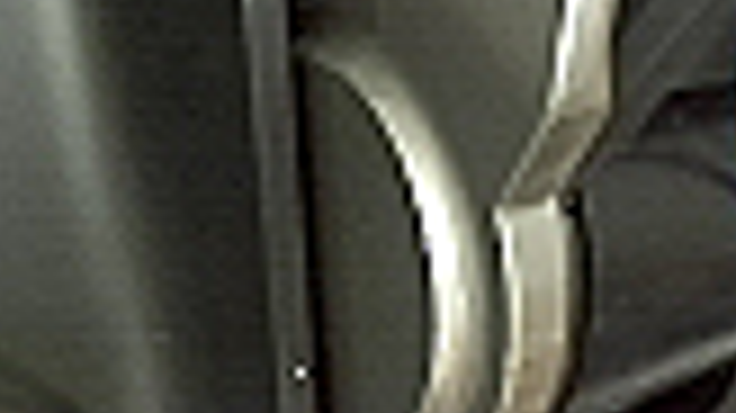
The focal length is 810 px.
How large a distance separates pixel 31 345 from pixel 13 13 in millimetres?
81

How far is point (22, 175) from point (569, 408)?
141 millimetres

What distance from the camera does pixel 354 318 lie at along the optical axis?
190 millimetres

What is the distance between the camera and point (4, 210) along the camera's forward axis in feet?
0.640

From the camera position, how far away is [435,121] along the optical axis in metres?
0.164

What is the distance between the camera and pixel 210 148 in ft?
0.636

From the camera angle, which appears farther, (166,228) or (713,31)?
(166,228)

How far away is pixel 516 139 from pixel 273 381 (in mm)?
91

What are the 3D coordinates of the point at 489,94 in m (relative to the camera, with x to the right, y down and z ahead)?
(0.023, -0.021, 0.151)

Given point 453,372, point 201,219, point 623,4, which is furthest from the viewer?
point 201,219

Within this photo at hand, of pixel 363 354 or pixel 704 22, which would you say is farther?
pixel 363 354

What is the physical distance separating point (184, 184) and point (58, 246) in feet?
0.117

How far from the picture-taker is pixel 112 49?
0.200 meters

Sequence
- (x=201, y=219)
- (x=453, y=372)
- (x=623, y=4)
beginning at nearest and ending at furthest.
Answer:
(x=623, y=4)
(x=453, y=372)
(x=201, y=219)

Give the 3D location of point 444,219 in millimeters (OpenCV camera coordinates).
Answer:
(15, 3, 160)

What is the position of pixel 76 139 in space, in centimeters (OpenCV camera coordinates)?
(-7.2, -1.7, 20.2)

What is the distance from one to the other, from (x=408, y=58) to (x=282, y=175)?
0.137 feet

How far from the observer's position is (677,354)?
0.631 ft

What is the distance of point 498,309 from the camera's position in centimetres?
15.7

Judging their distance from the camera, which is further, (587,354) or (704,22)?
(587,354)

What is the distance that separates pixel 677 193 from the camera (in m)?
0.177

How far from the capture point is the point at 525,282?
6.10 inches
